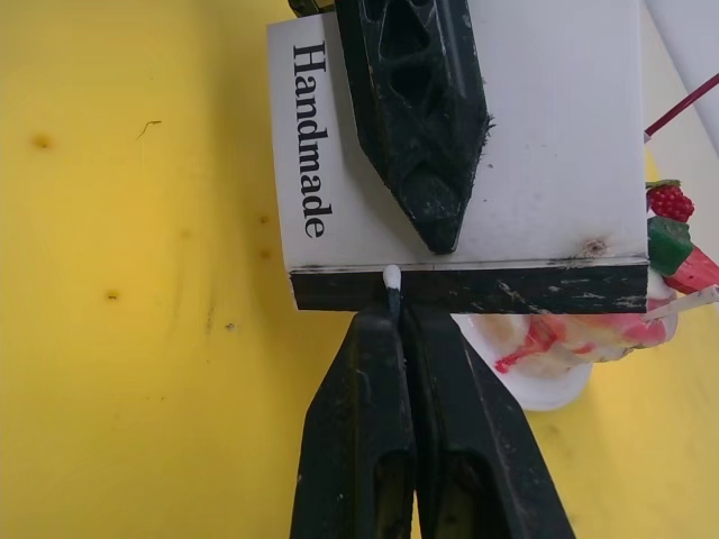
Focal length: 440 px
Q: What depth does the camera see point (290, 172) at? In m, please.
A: About 0.109 m
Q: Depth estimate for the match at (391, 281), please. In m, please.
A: About 0.102 m
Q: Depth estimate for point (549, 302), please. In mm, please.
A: About 99 mm
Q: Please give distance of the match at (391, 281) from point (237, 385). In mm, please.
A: About 71 mm
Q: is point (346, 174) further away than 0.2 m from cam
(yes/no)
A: No
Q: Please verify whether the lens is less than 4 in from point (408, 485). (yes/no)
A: Yes
